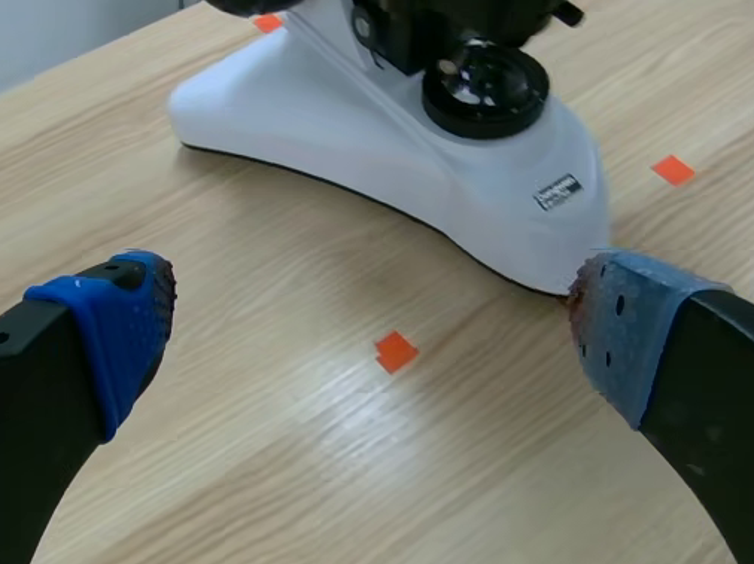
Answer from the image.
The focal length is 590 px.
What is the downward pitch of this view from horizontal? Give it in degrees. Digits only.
56
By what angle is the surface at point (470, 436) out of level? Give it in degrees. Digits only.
0
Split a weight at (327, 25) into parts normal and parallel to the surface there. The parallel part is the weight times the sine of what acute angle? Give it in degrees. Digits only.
88
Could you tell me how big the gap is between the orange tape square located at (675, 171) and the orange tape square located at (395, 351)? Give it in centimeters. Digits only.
19.5
